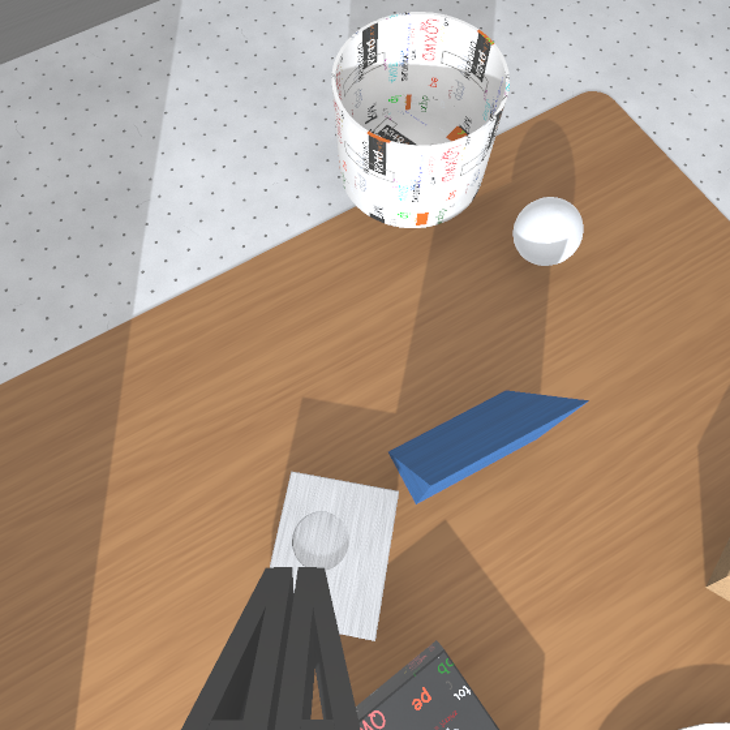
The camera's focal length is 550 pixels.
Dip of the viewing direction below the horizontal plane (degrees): 70
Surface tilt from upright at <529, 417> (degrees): 22
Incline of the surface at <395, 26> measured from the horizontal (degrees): 90
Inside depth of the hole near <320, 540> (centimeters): 0.4
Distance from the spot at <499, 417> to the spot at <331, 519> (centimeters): 9.8
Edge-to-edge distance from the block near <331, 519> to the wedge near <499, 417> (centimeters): 0.7
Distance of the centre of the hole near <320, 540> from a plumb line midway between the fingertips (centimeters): 1.9
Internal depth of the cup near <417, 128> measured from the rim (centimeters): 7.1
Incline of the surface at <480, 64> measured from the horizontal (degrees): 90
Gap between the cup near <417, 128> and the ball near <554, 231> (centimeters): 3.3
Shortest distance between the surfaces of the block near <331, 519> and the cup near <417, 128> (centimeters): 16.7
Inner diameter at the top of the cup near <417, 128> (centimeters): 9.3
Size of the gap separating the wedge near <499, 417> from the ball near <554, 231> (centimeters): 7.9
